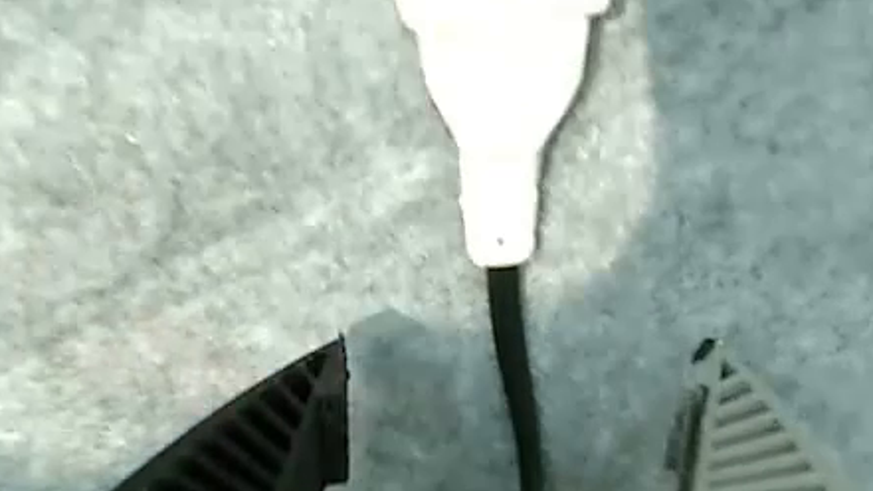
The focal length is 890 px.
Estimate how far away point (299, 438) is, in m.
0.11
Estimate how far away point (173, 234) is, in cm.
12.2
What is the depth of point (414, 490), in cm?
14.5
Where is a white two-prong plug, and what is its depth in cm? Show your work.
Location: (501, 22)
Edges: (421, 62), (604, 10)
Size in the image = √((604 − 421)² + (62 − 10)²) = 190 px
True size ≈ 2.3 cm
Depth = focal length × true size ÷ size in the image = 890 × 2.3 ÷ 190 = 10.8 cm
